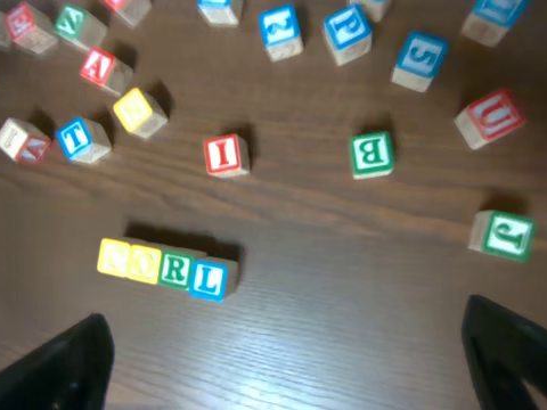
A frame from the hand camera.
Which way should the end effector shift to line up with the cube at 503,231, left or right? -> right
To line the tool tip up with the blue block at 277,18, do you move up or down in the image? -> up
How far does the cube at 503,231 lie from the point of view of this shot? -> 0.26m
What is the forward (approach-axis) distance from the jaw tips to the blue block at 277,18? -> 0.27m
